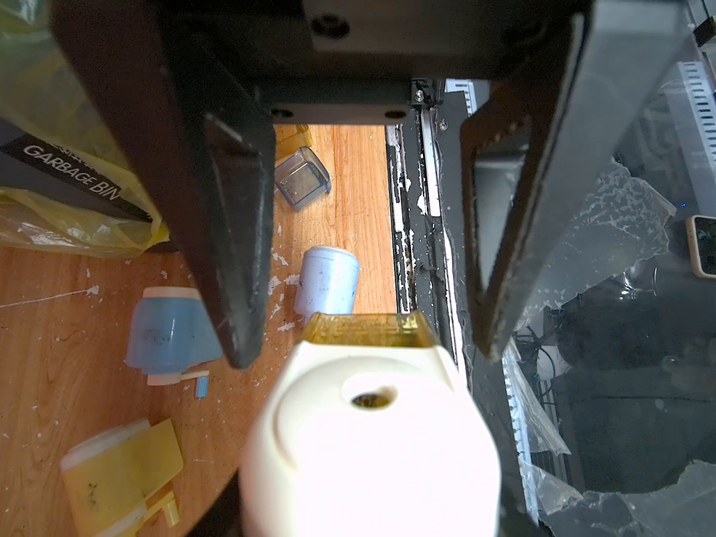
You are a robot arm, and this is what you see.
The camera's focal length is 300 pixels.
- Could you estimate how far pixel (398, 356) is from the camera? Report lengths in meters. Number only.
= 0.075
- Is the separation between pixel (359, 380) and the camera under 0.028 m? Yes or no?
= no
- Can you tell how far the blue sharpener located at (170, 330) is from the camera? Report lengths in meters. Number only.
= 0.268
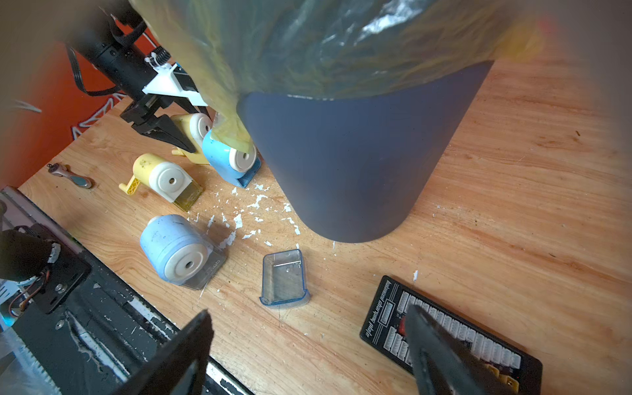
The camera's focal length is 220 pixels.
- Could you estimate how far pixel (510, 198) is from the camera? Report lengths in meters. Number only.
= 0.288
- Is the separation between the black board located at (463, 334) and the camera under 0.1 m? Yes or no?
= no
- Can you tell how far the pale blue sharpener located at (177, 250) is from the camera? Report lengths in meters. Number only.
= 0.240
